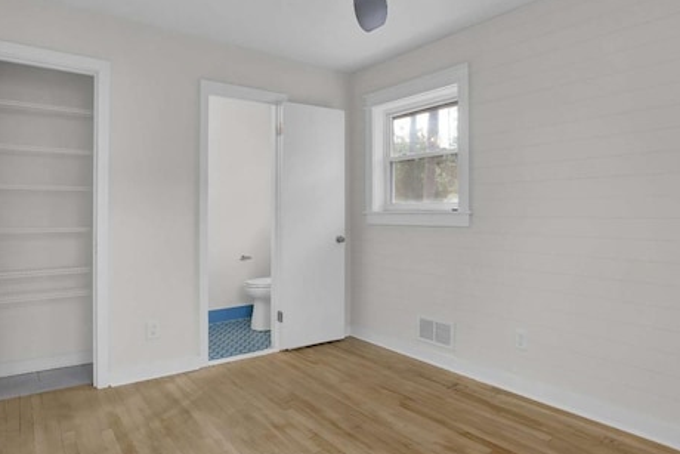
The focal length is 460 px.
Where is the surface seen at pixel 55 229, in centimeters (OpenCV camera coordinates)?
(-198, 2, 317)

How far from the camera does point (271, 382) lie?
3.27 m

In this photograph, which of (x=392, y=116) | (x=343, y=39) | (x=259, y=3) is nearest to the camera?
(x=259, y=3)

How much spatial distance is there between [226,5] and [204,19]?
0.30 metres

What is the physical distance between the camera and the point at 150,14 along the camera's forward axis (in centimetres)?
306

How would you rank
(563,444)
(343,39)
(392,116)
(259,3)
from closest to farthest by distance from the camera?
(563,444) < (259,3) < (343,39) < (392,116)

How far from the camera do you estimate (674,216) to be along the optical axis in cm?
240

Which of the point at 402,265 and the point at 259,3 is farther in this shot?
the point at 402,265

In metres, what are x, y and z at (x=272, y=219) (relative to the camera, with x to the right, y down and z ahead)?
(-0.57, -0.07, 3.92)

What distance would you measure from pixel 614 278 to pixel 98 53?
351cm

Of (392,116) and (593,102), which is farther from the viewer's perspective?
(392,116)

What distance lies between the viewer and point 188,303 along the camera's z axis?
11.3 ft

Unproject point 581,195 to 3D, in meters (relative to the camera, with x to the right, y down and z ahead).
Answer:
(1.42, -0.19, 2.76)

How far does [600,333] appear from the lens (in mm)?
2705

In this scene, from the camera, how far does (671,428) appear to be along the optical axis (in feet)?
8.01

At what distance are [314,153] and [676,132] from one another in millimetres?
2575

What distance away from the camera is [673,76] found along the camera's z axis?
7.82 ft

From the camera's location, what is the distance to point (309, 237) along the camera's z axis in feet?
13.3

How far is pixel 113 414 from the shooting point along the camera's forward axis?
2718 mm

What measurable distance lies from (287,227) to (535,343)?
2.05 metres

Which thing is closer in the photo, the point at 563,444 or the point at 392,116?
the point at 563,444

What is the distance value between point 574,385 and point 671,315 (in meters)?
0.70

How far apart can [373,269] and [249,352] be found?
1.30 metres
